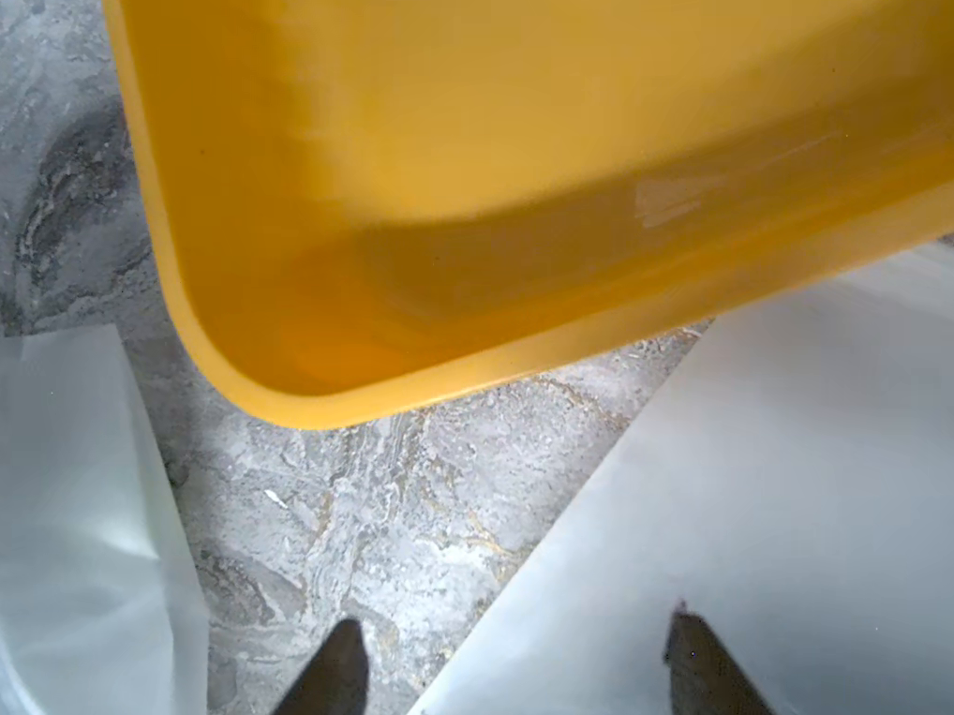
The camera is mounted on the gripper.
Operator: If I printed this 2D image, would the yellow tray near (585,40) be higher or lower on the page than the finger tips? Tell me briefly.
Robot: In the 2D image, the yellow tray near (585,40) appears higher than the finger tips.
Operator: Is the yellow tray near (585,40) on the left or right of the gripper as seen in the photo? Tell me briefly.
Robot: To grasp the yellow tray near (585,40), the jaws have to slide right.
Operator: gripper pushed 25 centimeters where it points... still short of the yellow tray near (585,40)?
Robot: no
